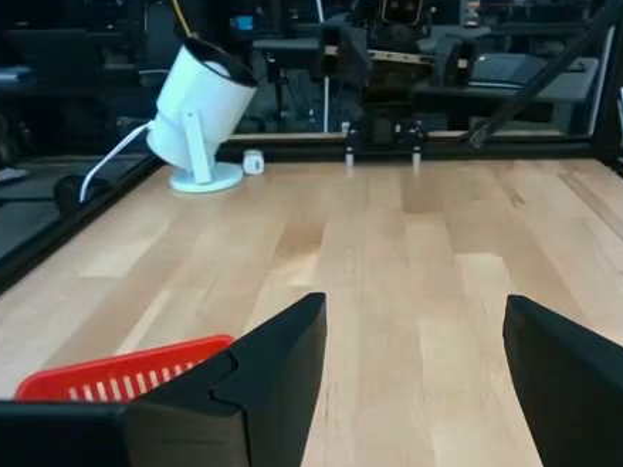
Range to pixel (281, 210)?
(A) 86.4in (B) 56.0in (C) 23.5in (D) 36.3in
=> (C) 23.5in
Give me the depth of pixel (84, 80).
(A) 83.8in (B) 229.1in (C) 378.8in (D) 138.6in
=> (A) 83.8in
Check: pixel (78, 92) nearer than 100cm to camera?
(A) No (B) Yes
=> (A) No
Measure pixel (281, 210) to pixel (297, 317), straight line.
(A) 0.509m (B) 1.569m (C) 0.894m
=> (A) 0.509m
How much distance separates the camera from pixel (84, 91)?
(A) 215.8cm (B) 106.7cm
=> (A) 215.8cm
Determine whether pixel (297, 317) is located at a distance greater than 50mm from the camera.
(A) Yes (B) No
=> (A) Yes
